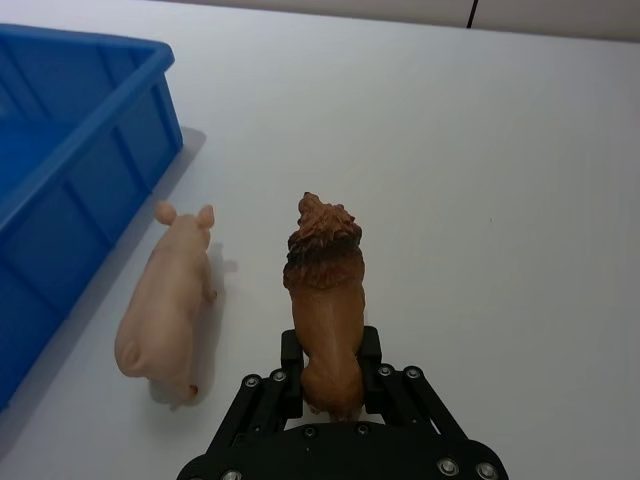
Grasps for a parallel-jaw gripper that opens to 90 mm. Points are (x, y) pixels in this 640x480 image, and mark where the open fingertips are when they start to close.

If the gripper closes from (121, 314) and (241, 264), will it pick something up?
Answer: Yes

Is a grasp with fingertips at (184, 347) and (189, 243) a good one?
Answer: No

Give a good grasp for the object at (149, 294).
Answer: [[127, 290], [247, 291]]

